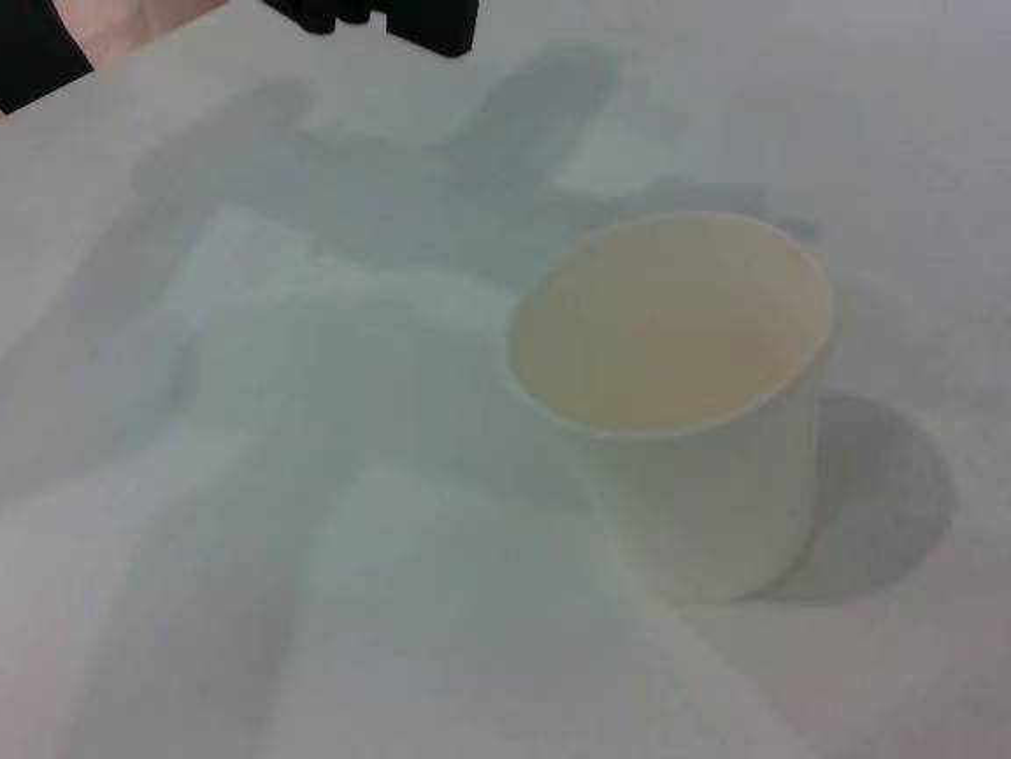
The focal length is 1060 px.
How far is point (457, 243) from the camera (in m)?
0.42
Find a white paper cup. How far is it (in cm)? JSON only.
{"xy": [669, 350], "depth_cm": 27.2}
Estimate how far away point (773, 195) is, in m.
0.38
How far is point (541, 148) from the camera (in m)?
0.44
